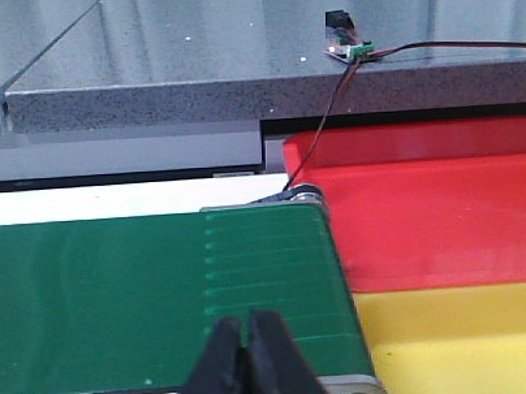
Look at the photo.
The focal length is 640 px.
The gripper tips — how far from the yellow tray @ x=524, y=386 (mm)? Roughly 279 millimeters.
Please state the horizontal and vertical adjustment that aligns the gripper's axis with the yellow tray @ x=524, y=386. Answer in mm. Right: 146 millimeters, down: 147 millimeters.
